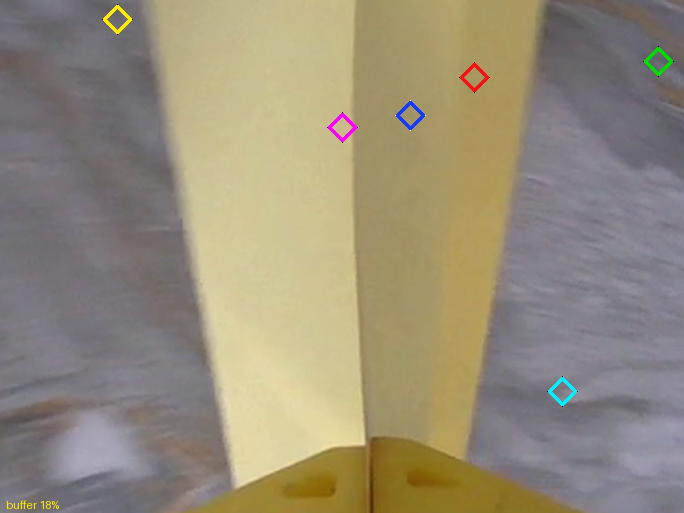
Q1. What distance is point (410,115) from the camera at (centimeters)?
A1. Around 17.6 cm.

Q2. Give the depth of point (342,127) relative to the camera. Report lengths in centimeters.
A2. I'd estimate 17.7 cm.

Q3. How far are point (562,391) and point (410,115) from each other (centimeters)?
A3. It's about 7.4 cm.

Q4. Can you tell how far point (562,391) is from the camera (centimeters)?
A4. 18.6 cm.

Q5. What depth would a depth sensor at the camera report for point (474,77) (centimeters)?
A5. 17.5 cm, roughly.

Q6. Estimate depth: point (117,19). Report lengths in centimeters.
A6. It's about 17.4 cm away.

